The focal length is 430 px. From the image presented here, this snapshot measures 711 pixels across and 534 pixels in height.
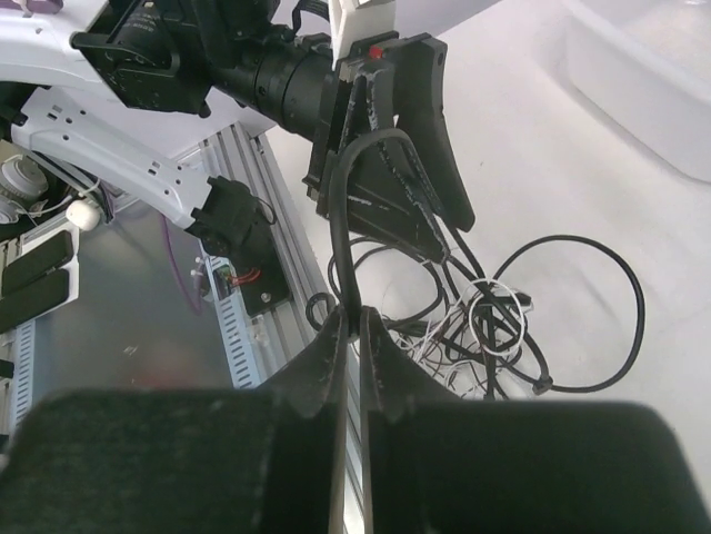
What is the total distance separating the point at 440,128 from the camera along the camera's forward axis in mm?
286

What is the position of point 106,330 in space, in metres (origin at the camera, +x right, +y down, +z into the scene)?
(-0.399, 0.092, 0.684)

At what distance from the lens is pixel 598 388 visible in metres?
0.441

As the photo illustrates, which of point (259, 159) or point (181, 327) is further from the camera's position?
point (259, 159)

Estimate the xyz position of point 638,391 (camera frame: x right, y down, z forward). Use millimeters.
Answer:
(283, 119, 432)

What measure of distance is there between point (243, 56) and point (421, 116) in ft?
0.393

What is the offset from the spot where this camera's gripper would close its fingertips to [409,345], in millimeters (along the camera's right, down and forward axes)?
(65, 70, 375)

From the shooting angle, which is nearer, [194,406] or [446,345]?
[194,406]

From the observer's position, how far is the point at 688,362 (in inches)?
16.95

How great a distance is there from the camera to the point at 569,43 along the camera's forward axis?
557 mm

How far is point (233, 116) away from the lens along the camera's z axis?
2.666 feet

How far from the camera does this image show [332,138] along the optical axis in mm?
247

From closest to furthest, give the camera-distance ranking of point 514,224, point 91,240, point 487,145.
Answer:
point 514,224, point 487,145, point 91,240

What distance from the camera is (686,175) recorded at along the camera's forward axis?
1.687 feet

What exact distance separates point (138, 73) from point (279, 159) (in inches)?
17.96

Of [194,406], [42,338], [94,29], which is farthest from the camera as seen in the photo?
[42,338]

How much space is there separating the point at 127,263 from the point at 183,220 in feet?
0.978

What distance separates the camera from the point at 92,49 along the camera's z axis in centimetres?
28.7

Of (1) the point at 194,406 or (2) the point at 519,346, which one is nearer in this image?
(1) the point at 194,406

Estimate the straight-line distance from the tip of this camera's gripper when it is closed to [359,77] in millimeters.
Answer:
135

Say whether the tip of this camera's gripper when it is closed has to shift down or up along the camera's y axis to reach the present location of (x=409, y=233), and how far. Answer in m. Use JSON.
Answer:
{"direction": "up", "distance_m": 0.042}

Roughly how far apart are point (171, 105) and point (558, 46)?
2.020 ft

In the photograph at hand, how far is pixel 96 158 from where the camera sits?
1.506 ft

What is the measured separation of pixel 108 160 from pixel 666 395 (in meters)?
0.623

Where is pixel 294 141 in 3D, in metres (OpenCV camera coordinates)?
(-0.107, -0.227, 0.751)

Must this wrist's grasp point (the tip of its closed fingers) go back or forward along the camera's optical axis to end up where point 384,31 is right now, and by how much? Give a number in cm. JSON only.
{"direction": "forward", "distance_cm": 10.0}

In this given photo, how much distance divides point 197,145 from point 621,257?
728 millimetres
